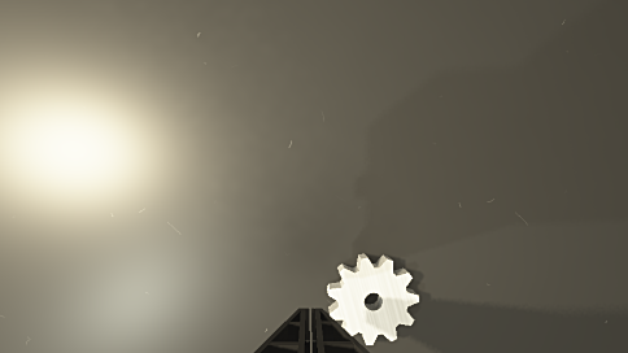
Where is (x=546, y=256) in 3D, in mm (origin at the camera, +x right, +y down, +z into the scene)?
(123, 43, 173)

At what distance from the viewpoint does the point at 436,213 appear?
170mm

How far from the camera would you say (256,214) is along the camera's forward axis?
0.544 feet

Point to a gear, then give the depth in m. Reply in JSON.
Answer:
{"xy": [375, 312], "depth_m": 0.161}

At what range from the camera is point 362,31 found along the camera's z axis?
0.168 m

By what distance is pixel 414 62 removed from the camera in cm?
16.9

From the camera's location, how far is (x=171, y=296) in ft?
0.538

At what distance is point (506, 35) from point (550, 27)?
0.022 metres

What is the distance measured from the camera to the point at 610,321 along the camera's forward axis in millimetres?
175

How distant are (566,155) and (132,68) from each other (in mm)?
227

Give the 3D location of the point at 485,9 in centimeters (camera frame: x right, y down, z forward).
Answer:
(8.5, -8.3, 17.1)

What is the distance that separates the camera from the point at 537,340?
0.174 meters

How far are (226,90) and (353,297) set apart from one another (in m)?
0.124

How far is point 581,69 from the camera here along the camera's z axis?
17.3 cm

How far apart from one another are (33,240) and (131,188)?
61mm
